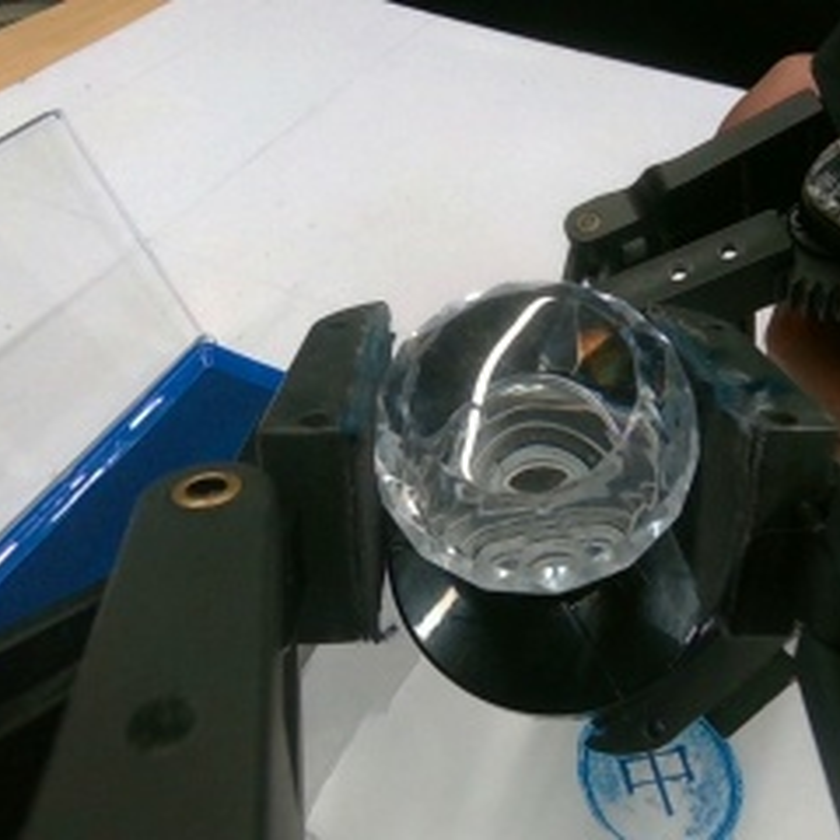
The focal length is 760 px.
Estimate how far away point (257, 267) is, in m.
0.32
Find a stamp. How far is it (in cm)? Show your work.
Position in the image: (663, 796)
Edges: (579, 780), (740, 780)
Apparent size = 740 − 579 = 161 px
Real size ≈ 4.2 cm
Depth = focal length × real size / apparent size = 760 × 4.2 / 161 = 19.8 cm
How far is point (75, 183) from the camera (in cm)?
22.4
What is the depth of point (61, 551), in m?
0.21
